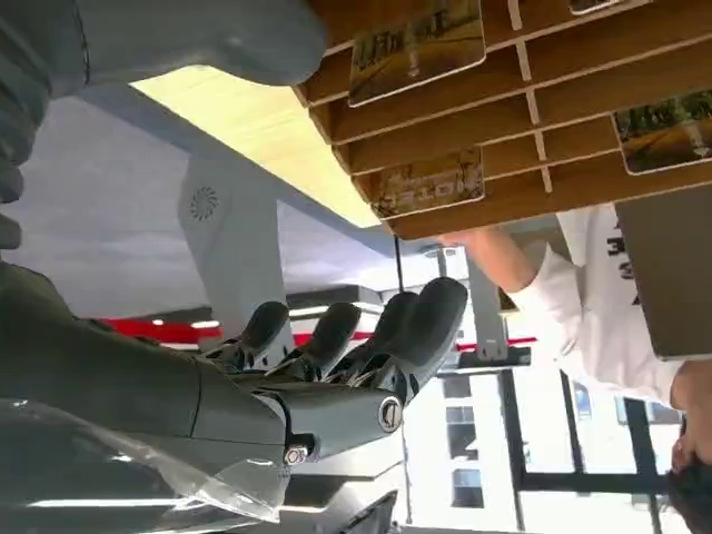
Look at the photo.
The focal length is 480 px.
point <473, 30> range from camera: 0.18m
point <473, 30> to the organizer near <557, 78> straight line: 0.06m
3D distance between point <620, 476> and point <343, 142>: 5.14m
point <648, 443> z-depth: 4.36m
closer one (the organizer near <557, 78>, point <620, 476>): the organizer near <557, 78>
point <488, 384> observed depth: 4.93m
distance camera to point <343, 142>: 0.26m
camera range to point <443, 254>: 4.09m
